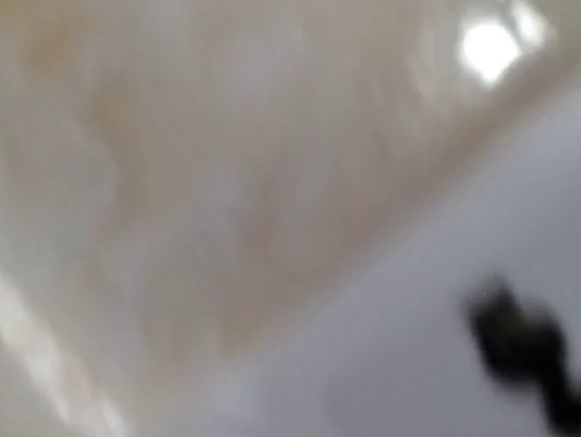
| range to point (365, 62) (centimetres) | 10 |
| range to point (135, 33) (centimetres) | 11 |
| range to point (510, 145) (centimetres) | 10 |
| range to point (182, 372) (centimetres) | 11 |
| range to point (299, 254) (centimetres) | 10 |
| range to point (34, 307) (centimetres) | 11 |
